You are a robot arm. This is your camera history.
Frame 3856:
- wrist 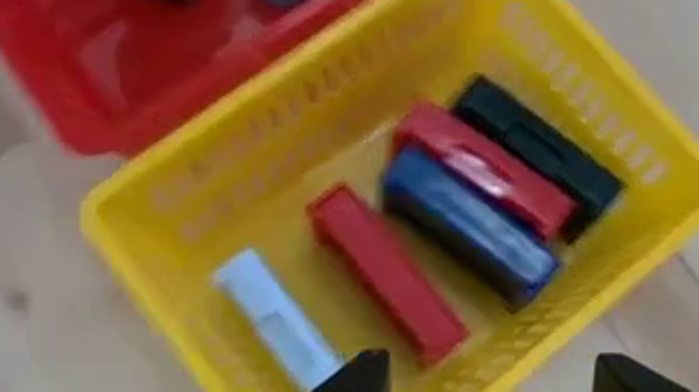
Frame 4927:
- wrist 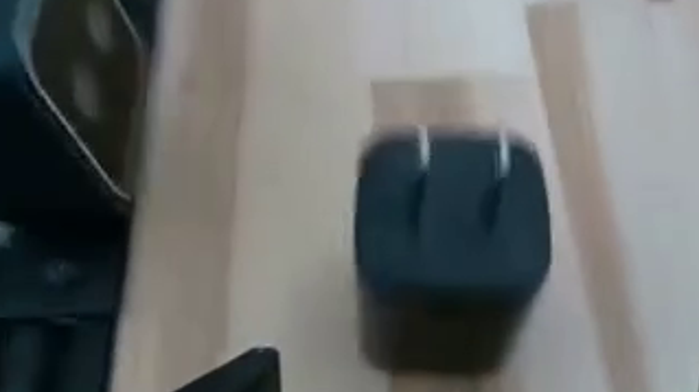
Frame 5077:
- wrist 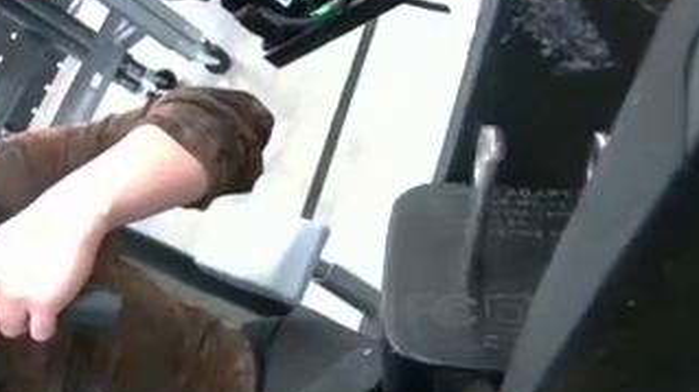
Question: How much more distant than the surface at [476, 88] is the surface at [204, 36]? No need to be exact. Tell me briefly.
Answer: Looks like 326 cm.

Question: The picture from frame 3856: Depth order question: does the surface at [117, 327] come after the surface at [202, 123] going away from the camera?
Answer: Yes.

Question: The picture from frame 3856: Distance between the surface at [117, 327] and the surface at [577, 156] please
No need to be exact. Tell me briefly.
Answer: ~16 cm

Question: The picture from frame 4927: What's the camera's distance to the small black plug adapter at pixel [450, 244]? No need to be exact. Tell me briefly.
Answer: About 11 cm.

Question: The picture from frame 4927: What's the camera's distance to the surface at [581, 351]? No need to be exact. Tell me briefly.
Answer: About 14 cm from the camera.

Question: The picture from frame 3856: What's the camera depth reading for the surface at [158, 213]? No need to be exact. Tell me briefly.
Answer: About 22 cm from the camera.

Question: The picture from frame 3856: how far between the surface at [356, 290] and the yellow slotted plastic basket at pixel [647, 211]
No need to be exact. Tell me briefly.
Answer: roughly 10 cm

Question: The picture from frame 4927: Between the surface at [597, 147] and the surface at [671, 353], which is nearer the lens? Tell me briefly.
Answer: It looks like the surface at [671, 353] is nearer.

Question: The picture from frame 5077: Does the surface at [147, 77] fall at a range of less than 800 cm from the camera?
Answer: Yes.

